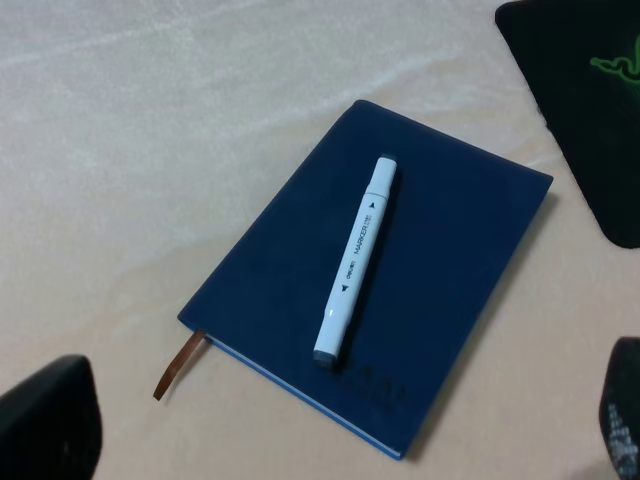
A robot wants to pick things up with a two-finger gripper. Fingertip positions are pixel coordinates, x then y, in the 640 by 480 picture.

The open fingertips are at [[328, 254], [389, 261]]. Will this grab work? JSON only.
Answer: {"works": true}

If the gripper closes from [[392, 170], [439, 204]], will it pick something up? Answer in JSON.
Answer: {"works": false, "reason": "finger_hits_object"}

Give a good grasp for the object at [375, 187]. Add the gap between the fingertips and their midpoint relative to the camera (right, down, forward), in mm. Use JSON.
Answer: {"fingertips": [[329, 247], [388, 263]], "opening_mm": 38, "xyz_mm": [20, 7, 374]}

